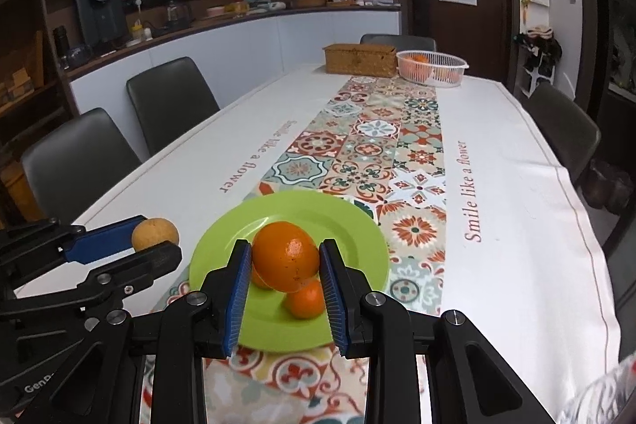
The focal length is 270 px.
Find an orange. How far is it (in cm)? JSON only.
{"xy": [284, 255], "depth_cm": 11.1}
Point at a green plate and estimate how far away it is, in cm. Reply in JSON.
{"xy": [270, 329], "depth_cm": 22.1}
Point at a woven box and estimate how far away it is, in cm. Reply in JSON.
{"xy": [375, 60], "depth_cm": 84.9}
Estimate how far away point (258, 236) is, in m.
0.122
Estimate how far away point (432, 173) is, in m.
0.399
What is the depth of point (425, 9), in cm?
167.7
